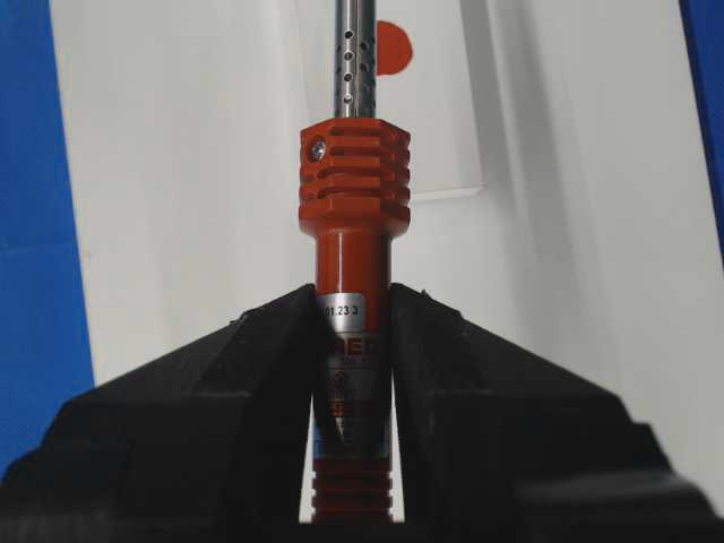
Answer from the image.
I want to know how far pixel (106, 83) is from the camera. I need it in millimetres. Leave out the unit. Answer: 262
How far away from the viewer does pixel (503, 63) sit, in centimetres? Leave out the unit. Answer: 26.8
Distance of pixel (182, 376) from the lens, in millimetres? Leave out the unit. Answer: 92
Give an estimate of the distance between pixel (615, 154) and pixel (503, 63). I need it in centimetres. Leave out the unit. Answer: 5.2
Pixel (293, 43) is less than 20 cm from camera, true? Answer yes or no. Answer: no
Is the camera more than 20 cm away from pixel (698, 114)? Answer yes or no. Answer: yes
